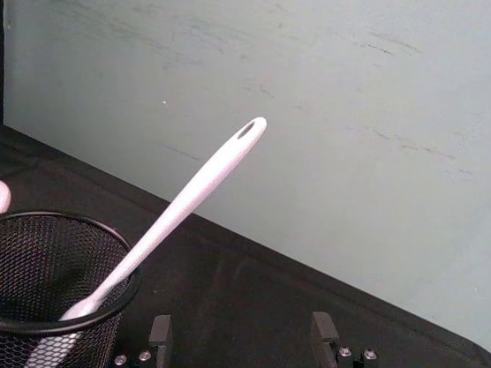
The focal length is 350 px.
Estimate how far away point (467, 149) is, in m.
0.600
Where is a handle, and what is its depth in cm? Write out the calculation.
Location: (219, 166)
Opposite edges: (93, 300), (264, 118)
Span in pixels = √((264 - 93)² + (300 - 118)²) = 250 px
Real span ≈ 12.4 cm
Depth = focal length × real span / span in pixels = 350 × 12.4 / 250 = 17.4 cm
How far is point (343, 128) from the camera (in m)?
0.649
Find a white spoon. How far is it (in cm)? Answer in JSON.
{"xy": [52, 349], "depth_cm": 14.5}
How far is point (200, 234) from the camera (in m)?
0.412
